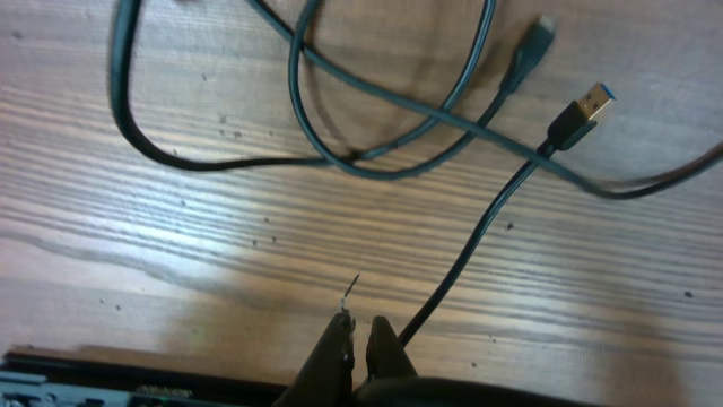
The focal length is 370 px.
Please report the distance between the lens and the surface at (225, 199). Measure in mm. 252 mm
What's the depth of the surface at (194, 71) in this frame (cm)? 21.8 cm
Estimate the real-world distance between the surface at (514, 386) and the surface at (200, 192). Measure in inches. 12.0 in
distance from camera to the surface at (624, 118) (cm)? 22.5 cm
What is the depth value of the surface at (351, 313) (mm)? 292 mm
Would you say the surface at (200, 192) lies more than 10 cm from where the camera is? yes
